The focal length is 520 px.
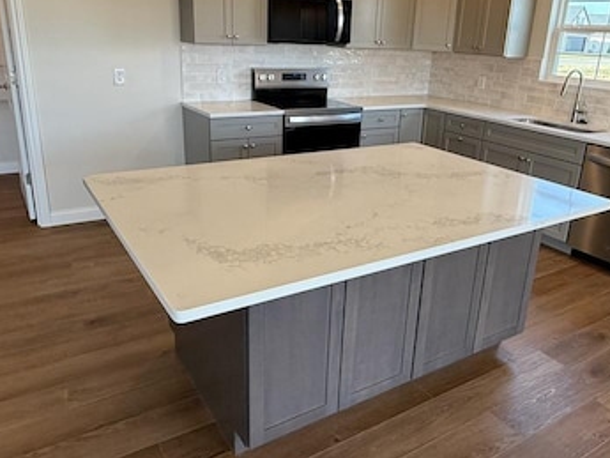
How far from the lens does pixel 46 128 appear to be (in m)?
3.92

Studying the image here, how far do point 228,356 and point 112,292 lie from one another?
155 centimetres

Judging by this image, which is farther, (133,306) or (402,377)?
(133,306)

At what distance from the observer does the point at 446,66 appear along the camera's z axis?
17.3ft

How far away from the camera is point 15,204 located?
4.63m

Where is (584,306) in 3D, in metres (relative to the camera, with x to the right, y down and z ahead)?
(1.74, 0.48, 3.12)

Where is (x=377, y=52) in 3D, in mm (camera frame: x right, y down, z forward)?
(741, -1792, 5107)

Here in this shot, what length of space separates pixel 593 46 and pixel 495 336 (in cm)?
284

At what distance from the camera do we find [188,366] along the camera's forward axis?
2.39 metres

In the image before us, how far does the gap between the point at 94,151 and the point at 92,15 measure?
101 cm

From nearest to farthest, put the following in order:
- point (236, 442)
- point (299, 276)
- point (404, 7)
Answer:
point (299, 276) < point (236, 442) < point (404, 7)

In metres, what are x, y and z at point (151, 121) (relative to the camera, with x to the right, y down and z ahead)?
(-1.25, -0.89, 4.28)

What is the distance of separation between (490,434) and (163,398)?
1.39 metres

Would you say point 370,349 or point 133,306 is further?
point 133,306

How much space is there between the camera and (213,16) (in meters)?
3.93

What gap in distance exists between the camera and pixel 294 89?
4721 mm

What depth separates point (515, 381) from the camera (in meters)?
2.43

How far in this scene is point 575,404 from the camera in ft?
7.51

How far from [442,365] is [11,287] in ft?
8.35

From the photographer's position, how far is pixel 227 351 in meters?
1.92

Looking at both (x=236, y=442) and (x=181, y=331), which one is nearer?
(x=236, y=442)

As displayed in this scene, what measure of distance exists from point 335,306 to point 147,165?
2996 mm

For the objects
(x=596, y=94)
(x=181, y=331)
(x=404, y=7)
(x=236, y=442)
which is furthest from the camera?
(x=404, y=7)
